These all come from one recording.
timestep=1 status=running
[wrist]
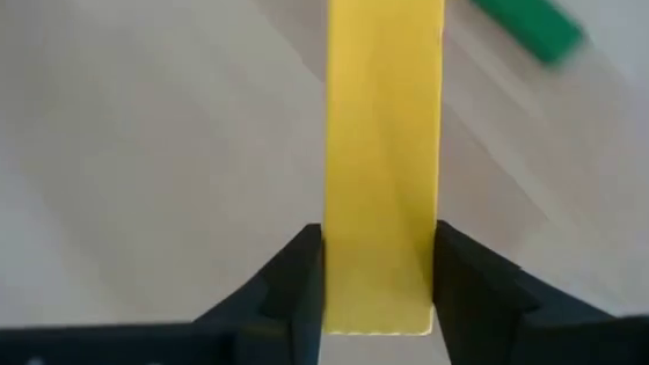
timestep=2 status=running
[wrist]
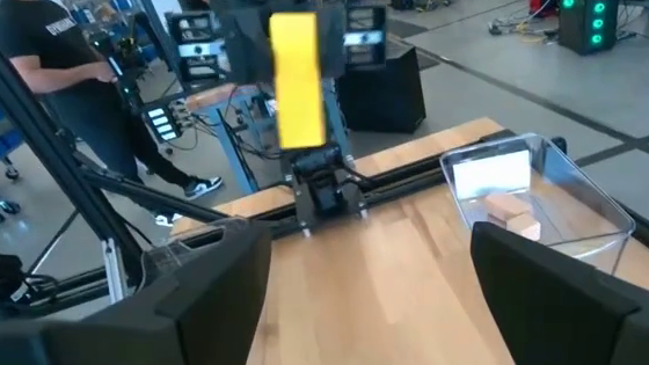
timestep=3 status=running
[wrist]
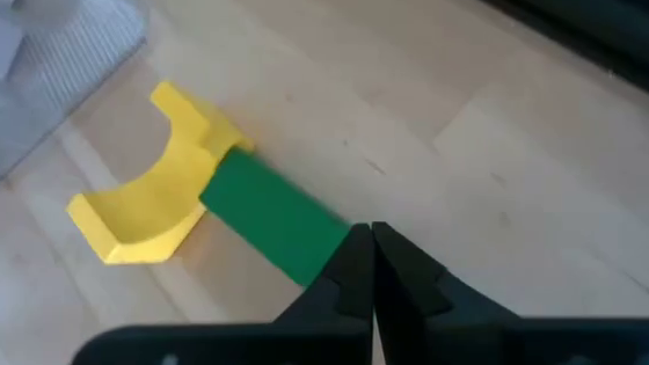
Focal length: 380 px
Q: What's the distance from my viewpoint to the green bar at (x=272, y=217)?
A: Around 0.125 meters.
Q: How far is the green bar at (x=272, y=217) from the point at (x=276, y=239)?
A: Around 0.007 meters.
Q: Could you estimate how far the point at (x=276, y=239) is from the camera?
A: Around 0.123 meters.
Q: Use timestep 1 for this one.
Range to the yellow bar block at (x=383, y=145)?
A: Around 0.093 meters.
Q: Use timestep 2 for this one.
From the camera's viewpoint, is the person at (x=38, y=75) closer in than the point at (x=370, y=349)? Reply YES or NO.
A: NO.
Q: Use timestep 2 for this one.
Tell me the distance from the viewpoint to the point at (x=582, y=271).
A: Around 0.071 meters.
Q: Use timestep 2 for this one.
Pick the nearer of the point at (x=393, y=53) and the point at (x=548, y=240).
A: The point at (x=548, y=240).
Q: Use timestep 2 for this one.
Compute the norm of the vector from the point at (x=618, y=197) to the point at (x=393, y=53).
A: Around 1.598 meters.
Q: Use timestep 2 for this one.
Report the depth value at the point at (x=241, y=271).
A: Around 0.085 meters.
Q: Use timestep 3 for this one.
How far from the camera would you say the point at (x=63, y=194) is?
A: Around 0.172 meters.
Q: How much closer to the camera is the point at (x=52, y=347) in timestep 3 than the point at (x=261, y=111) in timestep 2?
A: 2.365 meters.
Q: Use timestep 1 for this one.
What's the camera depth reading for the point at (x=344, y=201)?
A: Around 0.094 meters.
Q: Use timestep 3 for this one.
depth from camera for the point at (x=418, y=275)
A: Around 0.072 meters.
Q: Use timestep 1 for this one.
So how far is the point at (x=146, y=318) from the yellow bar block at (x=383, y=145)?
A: Around 0.199 meters.
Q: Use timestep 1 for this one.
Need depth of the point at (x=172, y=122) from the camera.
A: Around 0.233 meters.
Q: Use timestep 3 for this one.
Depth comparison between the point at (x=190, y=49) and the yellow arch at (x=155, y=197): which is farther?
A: The point at (x=190, y=49).
